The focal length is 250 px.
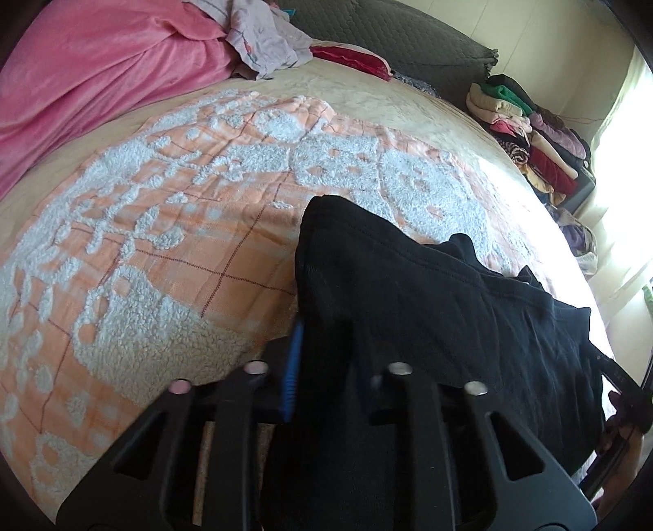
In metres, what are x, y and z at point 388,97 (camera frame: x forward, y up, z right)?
(0.680, 0.532, 0.204)

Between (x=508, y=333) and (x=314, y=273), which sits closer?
(x=314, y=273)

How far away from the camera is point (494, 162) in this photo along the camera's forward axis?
2.050 feet

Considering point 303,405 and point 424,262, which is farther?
point 424,262

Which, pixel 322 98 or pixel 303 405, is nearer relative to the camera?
pixel 303 405

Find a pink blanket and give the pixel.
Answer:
[82, 82]

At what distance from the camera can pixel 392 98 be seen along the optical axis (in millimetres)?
693

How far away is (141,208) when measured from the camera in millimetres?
155

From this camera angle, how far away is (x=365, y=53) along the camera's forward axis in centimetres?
100.1

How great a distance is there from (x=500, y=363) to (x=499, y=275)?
12.9 centimetres

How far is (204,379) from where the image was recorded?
0.354 ft

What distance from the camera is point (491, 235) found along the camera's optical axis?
0.30m

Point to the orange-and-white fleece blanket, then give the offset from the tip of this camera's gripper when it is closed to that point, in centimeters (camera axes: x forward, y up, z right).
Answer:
[163,245], offset (1.3, 4.5, -10.9)

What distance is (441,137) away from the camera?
54.4 cm

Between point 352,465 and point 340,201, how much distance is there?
151 millimetres

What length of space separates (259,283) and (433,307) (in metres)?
0.11

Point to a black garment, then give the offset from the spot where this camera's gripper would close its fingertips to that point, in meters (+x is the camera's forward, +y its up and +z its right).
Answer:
[429,294], offset (0.017, 0.013, 0.065)

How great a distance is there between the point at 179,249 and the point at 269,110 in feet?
0.77

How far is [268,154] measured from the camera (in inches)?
9.90

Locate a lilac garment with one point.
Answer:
(265, 45)

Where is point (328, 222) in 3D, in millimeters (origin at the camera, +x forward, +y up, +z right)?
(150, 23, 1)
